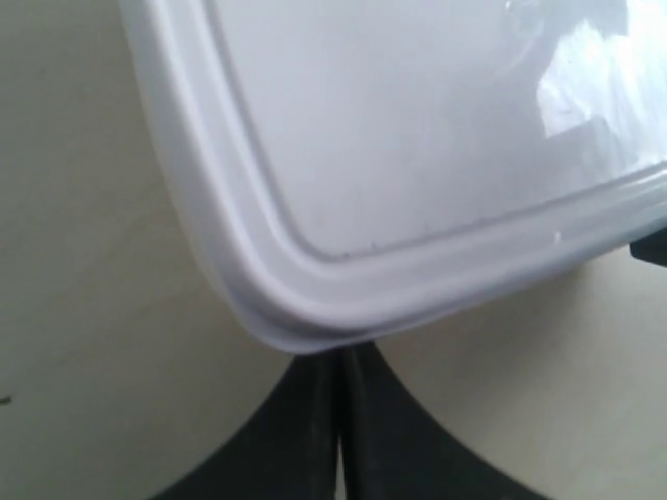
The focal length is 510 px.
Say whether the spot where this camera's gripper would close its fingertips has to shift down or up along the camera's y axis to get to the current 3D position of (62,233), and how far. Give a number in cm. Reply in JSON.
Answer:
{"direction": "up", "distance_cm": 3.0}

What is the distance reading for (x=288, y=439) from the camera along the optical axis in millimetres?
72

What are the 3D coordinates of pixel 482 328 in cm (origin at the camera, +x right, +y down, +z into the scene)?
(5.4, 3.6, 18.5)

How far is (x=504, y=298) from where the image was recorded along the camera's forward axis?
0.190 metres

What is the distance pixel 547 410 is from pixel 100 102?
18.2 cm

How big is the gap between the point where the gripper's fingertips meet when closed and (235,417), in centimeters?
4.7

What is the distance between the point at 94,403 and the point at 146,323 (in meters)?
0.024

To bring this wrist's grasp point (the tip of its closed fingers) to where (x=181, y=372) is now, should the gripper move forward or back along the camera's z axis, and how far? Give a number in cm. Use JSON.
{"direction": "forward", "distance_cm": 2.6}

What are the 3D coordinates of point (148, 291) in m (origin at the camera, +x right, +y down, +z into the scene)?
(-0.052, 0.018, 0.146)

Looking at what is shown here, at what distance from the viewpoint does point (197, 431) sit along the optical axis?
0.473ft

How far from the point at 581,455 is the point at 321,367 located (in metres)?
0.146

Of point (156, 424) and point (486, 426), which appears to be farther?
point (486, 426)

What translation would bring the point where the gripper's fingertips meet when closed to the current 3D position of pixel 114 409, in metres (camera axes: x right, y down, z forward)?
(-0.059, 0.017, 0.018)

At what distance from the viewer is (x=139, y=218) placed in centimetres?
14.8

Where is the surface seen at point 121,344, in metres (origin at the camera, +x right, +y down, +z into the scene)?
(-0.057, 0.032, 0.141)

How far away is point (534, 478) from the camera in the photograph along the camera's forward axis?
0.593 ft

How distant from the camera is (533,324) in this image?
0.193 meters

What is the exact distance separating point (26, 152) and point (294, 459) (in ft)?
0.390

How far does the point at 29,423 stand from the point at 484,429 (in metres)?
0.138

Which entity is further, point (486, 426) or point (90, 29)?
point (486, 426)

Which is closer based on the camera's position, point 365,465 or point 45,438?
point 365,465

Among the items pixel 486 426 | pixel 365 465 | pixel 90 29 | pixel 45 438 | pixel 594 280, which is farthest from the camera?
pixel 594 280

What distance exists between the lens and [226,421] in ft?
0.483

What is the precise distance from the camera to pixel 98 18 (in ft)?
0.506

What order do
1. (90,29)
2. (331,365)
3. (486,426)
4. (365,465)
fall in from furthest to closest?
1. (486,426)
2. (90,29)
3. (331,365)
4. (365,465)

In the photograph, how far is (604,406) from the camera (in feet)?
0.651

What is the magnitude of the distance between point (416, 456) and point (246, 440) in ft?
0.076
